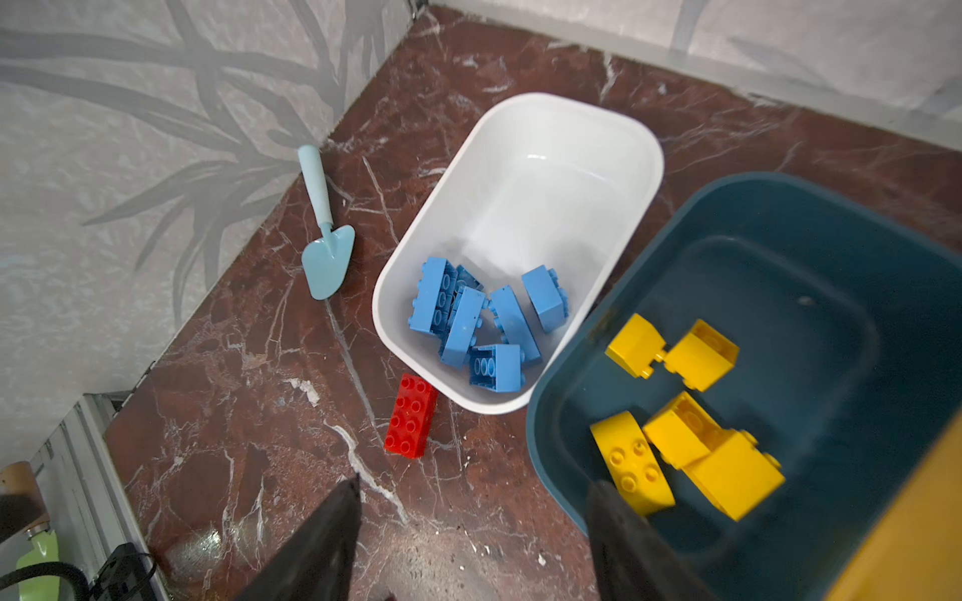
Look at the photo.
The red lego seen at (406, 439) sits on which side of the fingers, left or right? left
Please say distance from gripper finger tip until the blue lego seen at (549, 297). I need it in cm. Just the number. 17.0
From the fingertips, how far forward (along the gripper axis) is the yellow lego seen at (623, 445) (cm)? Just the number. 11.0
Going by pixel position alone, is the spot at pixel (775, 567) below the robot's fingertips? yes
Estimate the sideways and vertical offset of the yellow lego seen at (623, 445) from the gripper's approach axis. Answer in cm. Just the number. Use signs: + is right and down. [11.3, 10.7]
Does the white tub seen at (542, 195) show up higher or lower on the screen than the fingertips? higher
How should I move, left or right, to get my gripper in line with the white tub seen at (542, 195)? right
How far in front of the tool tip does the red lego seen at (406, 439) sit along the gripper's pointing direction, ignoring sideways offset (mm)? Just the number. 152
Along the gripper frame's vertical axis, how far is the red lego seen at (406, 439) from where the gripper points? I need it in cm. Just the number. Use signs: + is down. 14.5
